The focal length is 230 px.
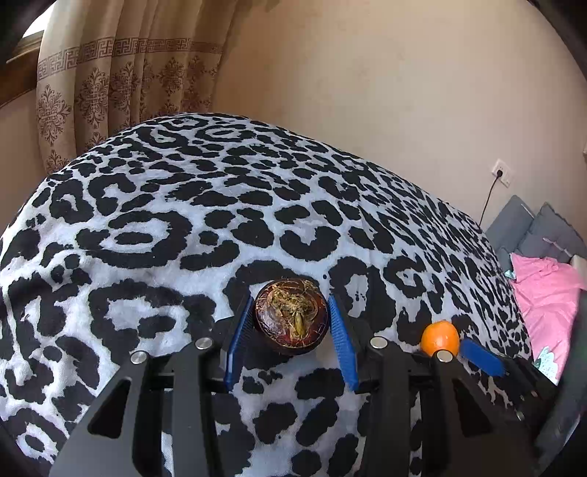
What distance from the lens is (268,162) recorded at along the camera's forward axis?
27.3cm

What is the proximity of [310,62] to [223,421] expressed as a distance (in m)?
1.08

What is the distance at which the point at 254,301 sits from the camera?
119mm

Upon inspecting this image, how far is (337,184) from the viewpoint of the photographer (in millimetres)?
288

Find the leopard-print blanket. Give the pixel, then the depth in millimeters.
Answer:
(191, 206), 183 millimeters

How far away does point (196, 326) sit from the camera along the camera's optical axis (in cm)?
12.5

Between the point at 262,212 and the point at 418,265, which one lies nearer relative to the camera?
the point at 262,212

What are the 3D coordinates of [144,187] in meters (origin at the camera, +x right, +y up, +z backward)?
(-0.137, 0.051, -0.175)

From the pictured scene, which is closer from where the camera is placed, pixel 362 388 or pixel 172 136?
pixel 362 388

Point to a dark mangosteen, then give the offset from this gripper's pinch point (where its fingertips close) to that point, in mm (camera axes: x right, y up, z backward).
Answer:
(291,316), offset (0, -1, 26)

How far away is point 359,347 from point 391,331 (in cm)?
11.1

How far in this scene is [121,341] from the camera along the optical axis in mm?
98

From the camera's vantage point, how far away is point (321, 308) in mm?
112

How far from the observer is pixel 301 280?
0.406 ft

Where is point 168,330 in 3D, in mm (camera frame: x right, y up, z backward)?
(-75, -54, -117)

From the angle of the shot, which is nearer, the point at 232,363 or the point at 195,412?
the point at 195,412

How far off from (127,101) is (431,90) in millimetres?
1116

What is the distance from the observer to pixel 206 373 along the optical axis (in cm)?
6.5

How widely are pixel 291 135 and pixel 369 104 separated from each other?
69.8cm
